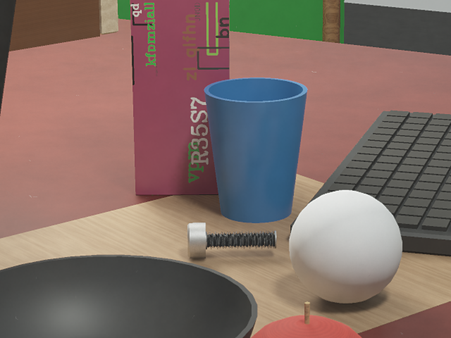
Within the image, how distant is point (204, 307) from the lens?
2.674 ft

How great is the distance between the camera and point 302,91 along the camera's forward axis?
1029 mm

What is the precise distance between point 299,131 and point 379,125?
0.195 m

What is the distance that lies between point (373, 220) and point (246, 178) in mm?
174

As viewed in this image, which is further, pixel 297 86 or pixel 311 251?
pixel 297 86

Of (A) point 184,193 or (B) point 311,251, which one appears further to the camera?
(A) point 184,193

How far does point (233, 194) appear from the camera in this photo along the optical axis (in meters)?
1.036

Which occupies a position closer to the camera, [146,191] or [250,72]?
[146,191]

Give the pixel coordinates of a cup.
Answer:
[256,145]

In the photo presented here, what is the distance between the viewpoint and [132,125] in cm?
128.5

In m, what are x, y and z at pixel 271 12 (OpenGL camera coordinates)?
(0.073, 0.246, -2.378)

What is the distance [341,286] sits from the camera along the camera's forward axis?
34.19 inches

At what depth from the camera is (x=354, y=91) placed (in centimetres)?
139.3

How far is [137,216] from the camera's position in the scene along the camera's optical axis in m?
1.055

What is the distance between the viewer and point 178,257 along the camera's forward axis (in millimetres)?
975

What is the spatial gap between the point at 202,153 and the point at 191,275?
0.896 feet

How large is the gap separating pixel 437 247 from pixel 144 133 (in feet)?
0.781

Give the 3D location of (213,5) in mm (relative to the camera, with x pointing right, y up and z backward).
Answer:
(-8, 114, -1058)
